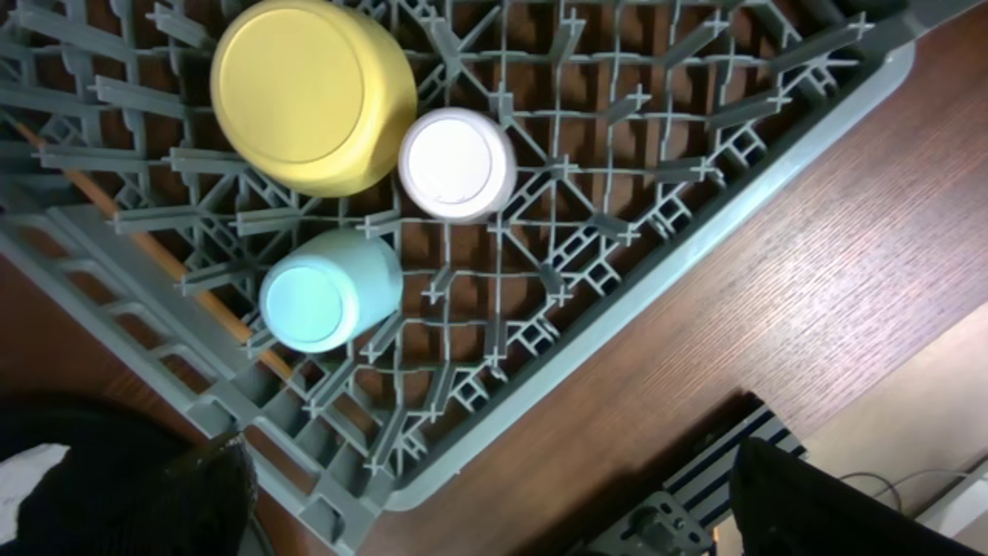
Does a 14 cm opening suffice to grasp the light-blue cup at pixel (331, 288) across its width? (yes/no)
Yes.
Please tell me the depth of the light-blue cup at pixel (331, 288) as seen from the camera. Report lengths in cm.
27.8
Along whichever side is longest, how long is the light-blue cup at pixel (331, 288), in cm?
9.6
